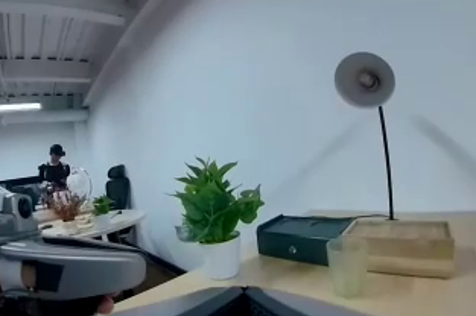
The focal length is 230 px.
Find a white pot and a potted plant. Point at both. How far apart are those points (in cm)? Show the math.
White pot: pixel (222, 257), depth ≈ 48.6 cm
Potted plant: pixel (212, 207), depth ≈ 48.3 cm
Offset in the image plane ≈ 11.3 cm
Depth offset = 48.6 - 48.3 = 0.3 cm
Total distance = √(offset in the image plane² + depth offset²) = √(11.3² + 0.3²) = 11.3 cm
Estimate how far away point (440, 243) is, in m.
0.33
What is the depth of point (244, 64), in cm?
115.2
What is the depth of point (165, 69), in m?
1.68
